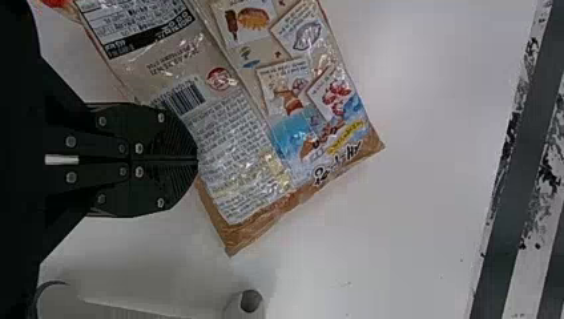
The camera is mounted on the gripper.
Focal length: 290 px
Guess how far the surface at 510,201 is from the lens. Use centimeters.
174.8 cm
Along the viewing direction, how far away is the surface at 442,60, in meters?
0.353 m
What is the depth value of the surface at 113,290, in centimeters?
21.4 cm
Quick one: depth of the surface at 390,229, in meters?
0.330 m
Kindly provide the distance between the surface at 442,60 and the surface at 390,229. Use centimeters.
21.6 cm
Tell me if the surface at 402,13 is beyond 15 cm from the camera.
yes
